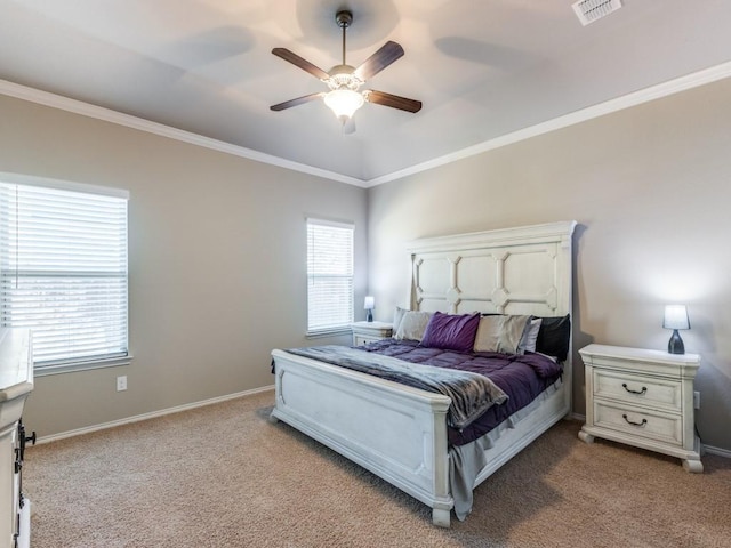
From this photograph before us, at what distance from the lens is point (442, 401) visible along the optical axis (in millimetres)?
1940

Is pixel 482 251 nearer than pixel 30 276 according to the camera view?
No

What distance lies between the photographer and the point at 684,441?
8.26ft

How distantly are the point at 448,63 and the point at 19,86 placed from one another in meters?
3.48

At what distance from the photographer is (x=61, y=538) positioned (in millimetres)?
1872

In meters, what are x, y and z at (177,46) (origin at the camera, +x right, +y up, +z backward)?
(-1.46, 1.77, -2.79)

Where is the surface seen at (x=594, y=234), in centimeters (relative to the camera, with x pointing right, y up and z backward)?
(213, 37, -335)

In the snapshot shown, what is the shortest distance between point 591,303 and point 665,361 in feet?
2.83

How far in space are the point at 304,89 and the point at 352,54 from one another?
705mm

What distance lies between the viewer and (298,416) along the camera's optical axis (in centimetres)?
304

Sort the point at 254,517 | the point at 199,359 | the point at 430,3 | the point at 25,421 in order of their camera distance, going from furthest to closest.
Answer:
the point at 199,359 > the point at 25,421 > the point at 430,3 > the point at 254,517

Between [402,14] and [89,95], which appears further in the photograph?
[89,95]

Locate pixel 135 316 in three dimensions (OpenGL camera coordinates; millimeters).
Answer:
(-2183, -406, -3414)

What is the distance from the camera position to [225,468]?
254cm

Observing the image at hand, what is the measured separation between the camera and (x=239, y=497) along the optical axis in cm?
222

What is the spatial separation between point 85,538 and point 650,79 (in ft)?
16.2

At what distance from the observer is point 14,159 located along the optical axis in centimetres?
288

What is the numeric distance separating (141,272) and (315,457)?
2.38m

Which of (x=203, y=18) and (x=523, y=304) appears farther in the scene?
(x=523, y=304)

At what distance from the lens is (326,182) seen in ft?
16.5

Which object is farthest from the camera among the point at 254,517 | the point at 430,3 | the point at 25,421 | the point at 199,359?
the point at 199,359

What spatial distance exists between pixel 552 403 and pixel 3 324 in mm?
4525

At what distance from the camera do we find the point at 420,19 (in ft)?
8.42
